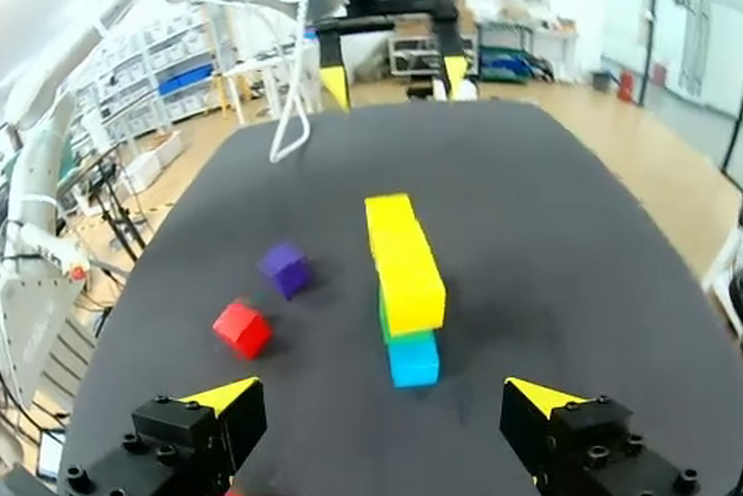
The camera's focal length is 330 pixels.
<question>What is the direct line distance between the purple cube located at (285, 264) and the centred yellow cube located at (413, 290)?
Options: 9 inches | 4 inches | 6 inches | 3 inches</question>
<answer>6 inches</answer>
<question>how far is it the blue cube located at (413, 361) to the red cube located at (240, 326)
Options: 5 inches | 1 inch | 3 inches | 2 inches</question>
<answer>5 inches</answer>
